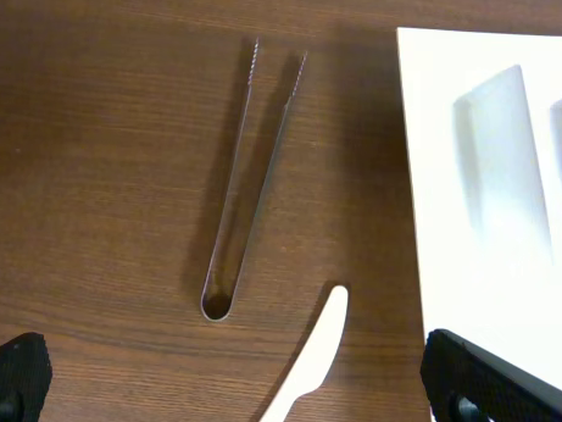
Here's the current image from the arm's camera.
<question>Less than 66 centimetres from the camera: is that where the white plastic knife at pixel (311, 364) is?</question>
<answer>yes</answer>
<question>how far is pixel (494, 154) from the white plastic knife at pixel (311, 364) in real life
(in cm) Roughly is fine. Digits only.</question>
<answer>21</answer>
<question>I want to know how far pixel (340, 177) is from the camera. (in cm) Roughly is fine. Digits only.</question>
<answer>32</answer>
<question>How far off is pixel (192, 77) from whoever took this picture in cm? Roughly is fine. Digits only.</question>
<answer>33</answer>
